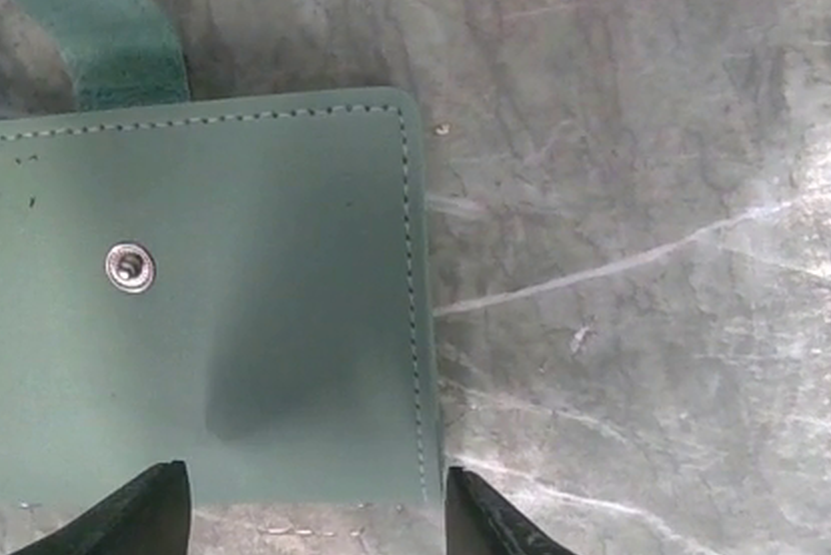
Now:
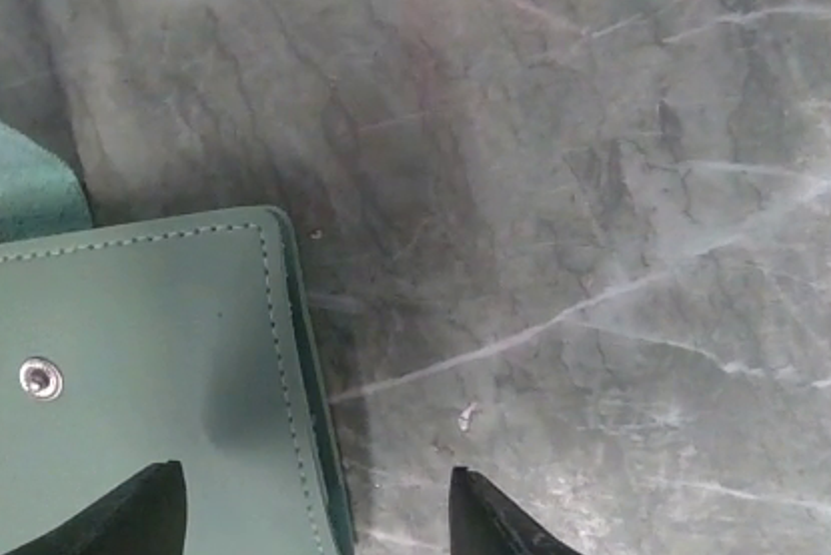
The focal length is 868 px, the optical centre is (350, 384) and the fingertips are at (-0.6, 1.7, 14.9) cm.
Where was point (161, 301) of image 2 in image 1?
[280, 186]
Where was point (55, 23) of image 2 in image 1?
out of view
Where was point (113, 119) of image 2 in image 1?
out of view
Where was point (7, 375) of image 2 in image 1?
[90, 261]
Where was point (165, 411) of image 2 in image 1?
[267, 313]
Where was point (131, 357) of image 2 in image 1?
[234, 248]
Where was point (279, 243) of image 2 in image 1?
[415, 131]
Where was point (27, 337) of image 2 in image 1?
[118, 219]
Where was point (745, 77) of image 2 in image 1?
out of view
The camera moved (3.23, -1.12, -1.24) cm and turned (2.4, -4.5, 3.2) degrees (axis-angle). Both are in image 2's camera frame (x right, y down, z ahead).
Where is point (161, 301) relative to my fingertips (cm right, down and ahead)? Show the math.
Same point in image 1: (280, 186)
Lens distortion: small
Without the rotation = (280, 186) rotated by (-2.4, 4.5, -3.2) degrees = (339, 227)
Parallax in x = 339 − 161 = 178 px
Pixels from centre = 339 − 350 = -11 px
Depth = (focal length × move right − pixels from centre × move ahead) / parallax = (868 × 3.23 − (-11) × (-1.24)) / 178 = (2803.64 − 13.64) / 178 = 2790 / 178 = 15.7 cm
Right of the camera = (x − centre x) × depth / focal length = (161 − 350) × 15.7 / 868 = -3.4 cm
Down from the camera = (y − centre y) × depth / focal length = (301 − 384) × 15.7 / 868 = -1.5 cm
From the fingertips = (right, down, depth) − fingertips = (-3.4, -1.5, 15.7) − (-0.6, 1.7, 14.9) = (-2.8, -3.2, 0.8) cm
If I closed now, would that point be between the fingertips? no
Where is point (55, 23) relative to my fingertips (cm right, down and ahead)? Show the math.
Same point in image 1: out of view, so can't triangulate
Depth ≈ 16.2 cm
Right of the camera = (x − centre x) × depth / focal length = (55 − 350) × 16.2 / 868 = -5.5 cm
Down from the camera = (y − centre y) × depth / focal length = (23 − 384) × 16.2 / 868 = -6.7 cm
From the fingertips = (right, down, depth) − fingertips = (-5.5, -6.7, 16.2) − (-0.6, 1.7, 14.9) = (-4.9, -8.4, 1.3) cm
If I closed now, would that point be between the fingertips? no
